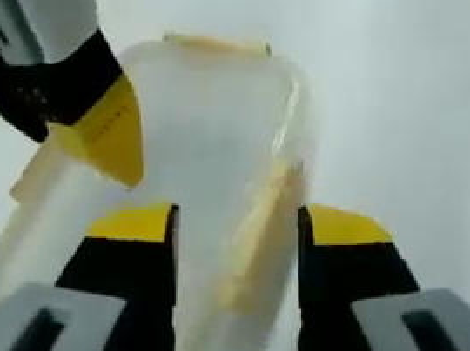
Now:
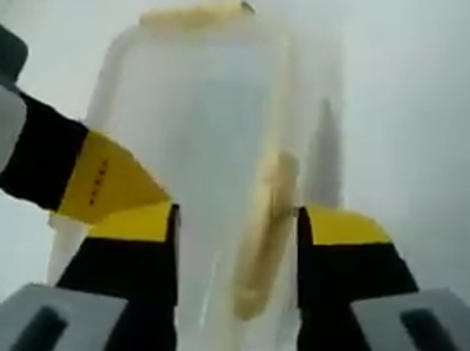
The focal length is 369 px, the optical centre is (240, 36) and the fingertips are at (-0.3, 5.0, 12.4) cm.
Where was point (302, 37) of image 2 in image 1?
[311, 84]
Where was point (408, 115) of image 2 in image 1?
[374, 179]
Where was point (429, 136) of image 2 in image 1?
[390, 200]
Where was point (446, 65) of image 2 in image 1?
[411, 146]
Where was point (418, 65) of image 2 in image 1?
[388, 141]
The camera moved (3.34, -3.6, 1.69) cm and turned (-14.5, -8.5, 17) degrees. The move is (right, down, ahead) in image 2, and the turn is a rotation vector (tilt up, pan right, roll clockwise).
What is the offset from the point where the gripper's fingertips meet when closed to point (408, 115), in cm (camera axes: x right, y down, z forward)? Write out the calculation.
Match in image 1: (374, 179)
Lens distortion: noticeable, but triangulation still works here
Without the rotation = (374, 179) rotated by (14.5, 8.5, -17) degrees = (455, 33)
Parallax in y = 33 - 115 = -82 px
Pixels from centre = 33 - 36 = -3 px
Depth = (focal length * move down - pixels from centre * move ahead) / parallax = (369 * (-3.6) - (-3) * 1.69) / (-82) = (-1328.4 - (-5.07)) / (-82) = -1323.33 / (-82) = 16.1 cm
Right of the camera ~ 8.1 cm
Down from the camera ~ 3.8 cm
Offset = (right, down, depth) - fingertips = (8.1, 3.8, 16.1) - (-0.3, 5.0, 12.4) = (8.4, -1.2, 3.7) cm
Between the fingers? no
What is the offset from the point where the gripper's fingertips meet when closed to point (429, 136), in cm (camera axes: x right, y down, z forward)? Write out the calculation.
Match in image 1: (390, 200)
Lens distortion: noticeable, but triangulation still works here
Without the rotation = (390, 200) rotated by (14.5, 8.5, -17) degrees = (476, 49)
Parallax in y = 49 - 136 = -87 px
Pixels from centre = 49 - 36 = 13 px
Depth = (focal length * move down - pixels from centre * move ahead) / parallax = (369 * (-3.6) - 13 * 1.69) / (-87) = (-1328.4 - 21.97) / (-87) = -1350.37 / (-87) = 15.5 cm
Right of the camera ~ 9.0 cm
Down from the camera ~ 4.8 cm
Offset = (right, down, depth) - fingertips = (9.0, 4.8, 15.5) - (-0.3, 5.0, 12.4) = (9.3, -0.2, 3.1) cm
Between the fingers? no
